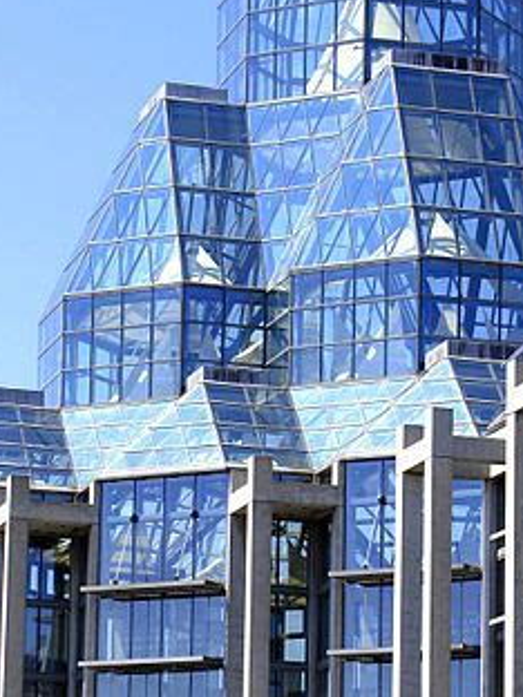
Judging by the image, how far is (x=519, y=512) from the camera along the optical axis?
7331cm

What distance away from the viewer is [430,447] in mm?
79326

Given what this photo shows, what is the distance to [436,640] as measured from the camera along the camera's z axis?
78243mm

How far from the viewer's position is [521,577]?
2880 inches

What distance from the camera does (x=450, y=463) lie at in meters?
79.5

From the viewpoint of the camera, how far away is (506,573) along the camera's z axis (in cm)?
7938

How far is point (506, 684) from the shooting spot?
75.9 metres

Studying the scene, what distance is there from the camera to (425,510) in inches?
3131
